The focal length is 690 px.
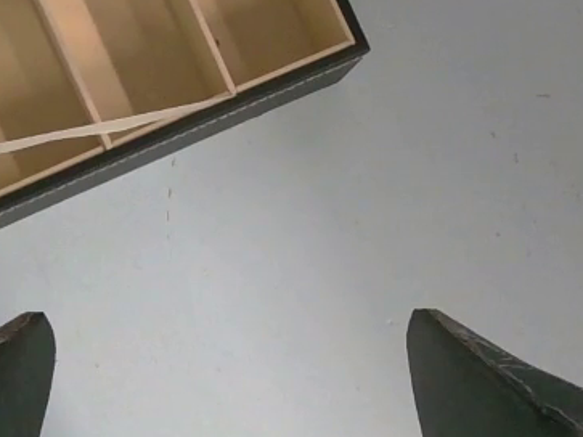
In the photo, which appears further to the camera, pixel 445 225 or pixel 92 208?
pixel 445 225

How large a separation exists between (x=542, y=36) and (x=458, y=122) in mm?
69

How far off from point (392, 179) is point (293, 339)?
0.10 metres

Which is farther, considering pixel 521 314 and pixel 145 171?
pixel 521 314

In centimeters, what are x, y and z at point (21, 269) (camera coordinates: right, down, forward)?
(-13.0, 2.4, 32.2)

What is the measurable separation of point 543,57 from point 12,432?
1.138 feet

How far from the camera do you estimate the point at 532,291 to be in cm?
37.3

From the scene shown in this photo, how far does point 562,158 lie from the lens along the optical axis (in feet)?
1.25

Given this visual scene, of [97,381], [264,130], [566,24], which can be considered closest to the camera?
[97,381]

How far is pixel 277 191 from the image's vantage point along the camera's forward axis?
1.147 feet

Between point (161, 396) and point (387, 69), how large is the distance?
0.20 meters

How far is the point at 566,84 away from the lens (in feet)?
1.27

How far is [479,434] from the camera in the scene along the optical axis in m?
0.11

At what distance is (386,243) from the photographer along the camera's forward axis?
1.178 feet

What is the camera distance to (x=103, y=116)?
32.9 centimetres

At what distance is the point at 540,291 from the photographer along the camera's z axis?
14.71 inches

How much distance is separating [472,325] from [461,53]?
143mm

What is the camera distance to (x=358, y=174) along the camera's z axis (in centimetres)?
35.9

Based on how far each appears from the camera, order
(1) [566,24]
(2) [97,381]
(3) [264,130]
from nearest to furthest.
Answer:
(2) [97,381]
(3) [264,130]
(1) [566,24]

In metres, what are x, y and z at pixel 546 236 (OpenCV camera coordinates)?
(0.134, 0.010, 0.377)

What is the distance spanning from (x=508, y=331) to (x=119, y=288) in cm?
20.1

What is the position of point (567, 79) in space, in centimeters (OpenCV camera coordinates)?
(14.7, -7.5, 38.7)
